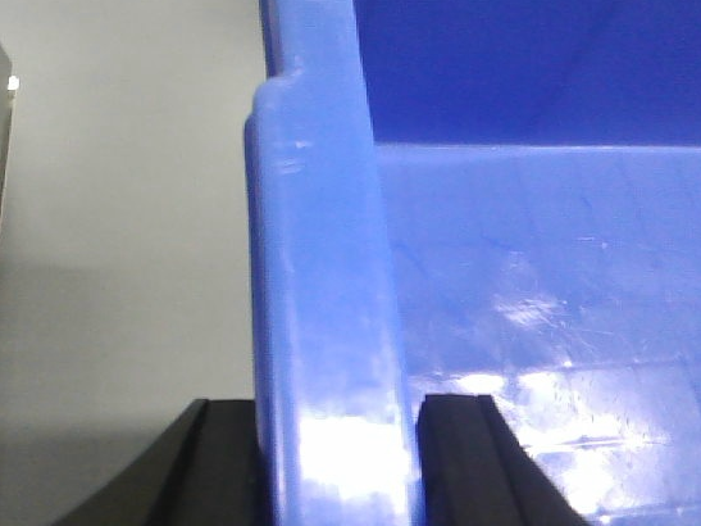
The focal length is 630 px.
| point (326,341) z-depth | 0.09 m. |
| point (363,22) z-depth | 0.22 m. |
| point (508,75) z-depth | 0.27 m. |
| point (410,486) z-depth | 0.09 m. |
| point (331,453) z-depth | 0.09 m. |
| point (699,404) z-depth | 0.31 m. |
